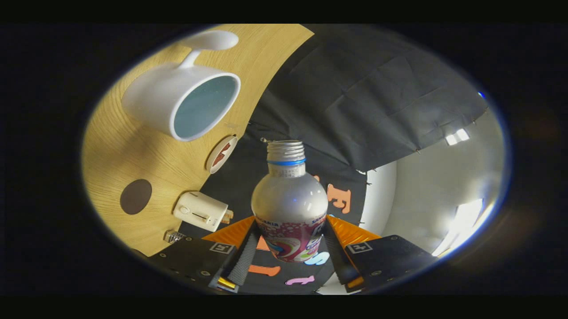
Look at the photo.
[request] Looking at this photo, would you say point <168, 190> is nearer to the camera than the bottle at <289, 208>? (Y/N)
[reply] N
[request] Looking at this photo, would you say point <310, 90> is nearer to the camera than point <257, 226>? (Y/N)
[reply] N
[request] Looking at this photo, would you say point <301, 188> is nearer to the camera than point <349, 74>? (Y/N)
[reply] Y
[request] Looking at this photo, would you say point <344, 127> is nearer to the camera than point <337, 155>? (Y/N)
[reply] Y
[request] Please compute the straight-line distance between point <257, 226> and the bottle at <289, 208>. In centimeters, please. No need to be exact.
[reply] 6
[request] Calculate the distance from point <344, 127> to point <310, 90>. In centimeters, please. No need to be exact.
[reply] 34
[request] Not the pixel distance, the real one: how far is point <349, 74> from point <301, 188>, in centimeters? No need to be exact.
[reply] 75
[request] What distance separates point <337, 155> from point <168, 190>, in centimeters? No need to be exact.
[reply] 106
